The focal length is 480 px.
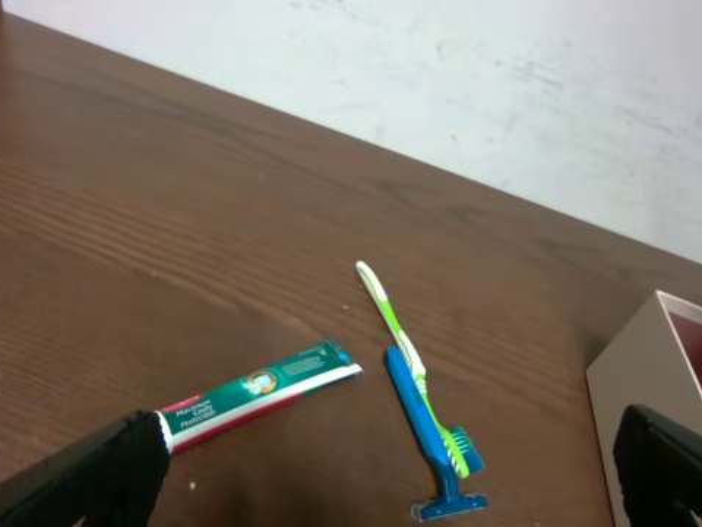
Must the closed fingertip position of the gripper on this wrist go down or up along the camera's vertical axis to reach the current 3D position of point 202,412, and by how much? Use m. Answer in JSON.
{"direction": "down", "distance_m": 0.039}

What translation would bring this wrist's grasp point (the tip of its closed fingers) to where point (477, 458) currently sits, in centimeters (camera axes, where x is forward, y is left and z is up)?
(17.6, -6.9, -7.9)

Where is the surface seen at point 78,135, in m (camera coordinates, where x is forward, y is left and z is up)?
(0.439, 0.244, 0.115)

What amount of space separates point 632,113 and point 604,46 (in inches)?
3.30

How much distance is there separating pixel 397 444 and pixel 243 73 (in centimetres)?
48.6

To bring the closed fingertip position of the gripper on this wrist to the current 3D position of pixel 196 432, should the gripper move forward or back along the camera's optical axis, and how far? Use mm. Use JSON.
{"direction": "forward", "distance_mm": 139}

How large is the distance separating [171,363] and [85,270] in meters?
0.096

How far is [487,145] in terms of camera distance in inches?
22.56

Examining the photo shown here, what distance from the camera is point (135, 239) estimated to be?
13.91 inches

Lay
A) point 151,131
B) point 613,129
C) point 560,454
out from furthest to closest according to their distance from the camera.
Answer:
point 613,129 > point 151,131 > point 560,454

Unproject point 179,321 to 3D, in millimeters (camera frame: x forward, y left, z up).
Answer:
(305, 107, -36)

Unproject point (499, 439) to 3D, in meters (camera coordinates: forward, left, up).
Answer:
(0.297, -0.095, -0.113)

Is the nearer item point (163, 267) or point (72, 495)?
point (72, 495)

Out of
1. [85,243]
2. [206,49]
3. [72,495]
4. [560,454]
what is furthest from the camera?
[206,49]

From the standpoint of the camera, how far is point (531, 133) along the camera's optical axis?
0.554m

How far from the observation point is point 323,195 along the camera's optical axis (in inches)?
18.64

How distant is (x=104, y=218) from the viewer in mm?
362

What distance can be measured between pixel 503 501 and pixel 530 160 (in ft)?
1.399

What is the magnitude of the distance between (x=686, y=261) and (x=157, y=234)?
63.2 centimetres

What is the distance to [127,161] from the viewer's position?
1.403 ft

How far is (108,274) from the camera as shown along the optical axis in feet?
1.052

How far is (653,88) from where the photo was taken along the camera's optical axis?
1.634 feet

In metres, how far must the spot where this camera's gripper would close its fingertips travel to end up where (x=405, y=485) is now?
0.186

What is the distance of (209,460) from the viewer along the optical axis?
0.795ft

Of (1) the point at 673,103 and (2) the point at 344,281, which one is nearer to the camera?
(2) the point at 344,281

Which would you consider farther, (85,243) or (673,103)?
(673,103)

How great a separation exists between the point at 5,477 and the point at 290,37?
1.631 feet
